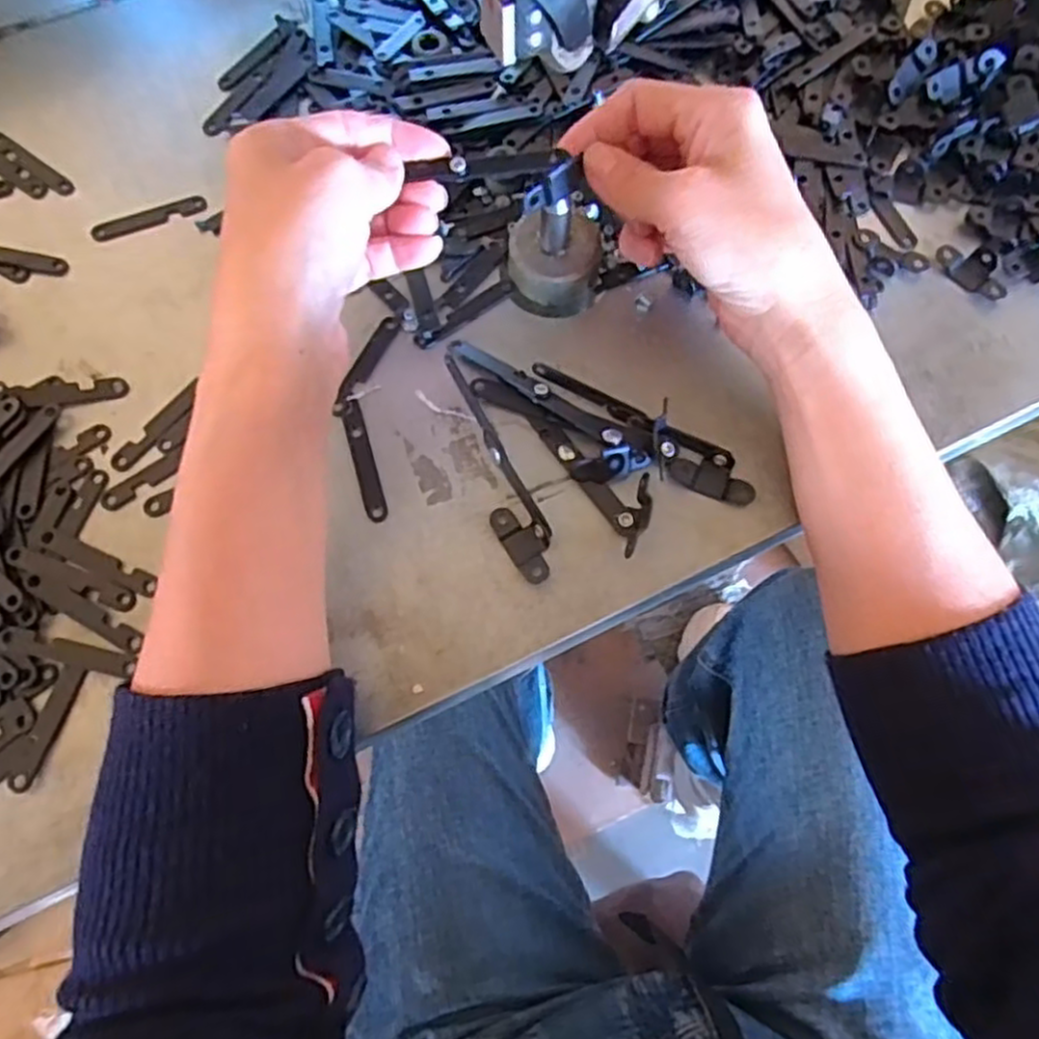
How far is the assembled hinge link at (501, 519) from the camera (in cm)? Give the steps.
Opposite edges: (443, 359), (549, 573)
True span ≈ 9.7 cm
Span in pixels = √((549 − 443)² + (573 − 359)²) = 239 px
Focal length ≈ 750 px
Depth = focal length × true span ÷ span in pixels = 750 × 9.7 ÷ 239 = 30.4 cm
